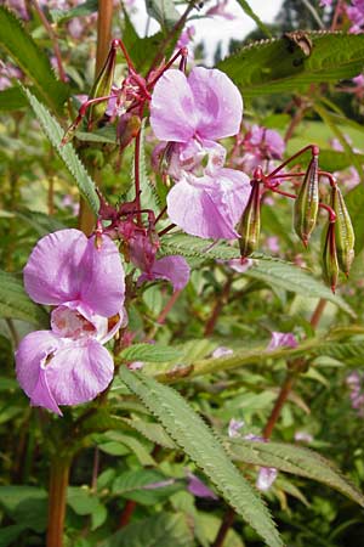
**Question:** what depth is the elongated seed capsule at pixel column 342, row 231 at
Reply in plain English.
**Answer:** The estimated depth of the elongated seed capsule at pixel column 342, row 231 from the camera is 23.4 cm.

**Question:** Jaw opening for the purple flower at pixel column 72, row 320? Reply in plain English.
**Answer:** The span of the purple flower at pixel column 72, row 320 from edge to edge is 2.1 cm.

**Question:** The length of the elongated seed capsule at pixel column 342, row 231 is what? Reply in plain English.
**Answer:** The actual length of the elongated seed capsule at pixel column 342, row 231 is close to 2.0 cm.

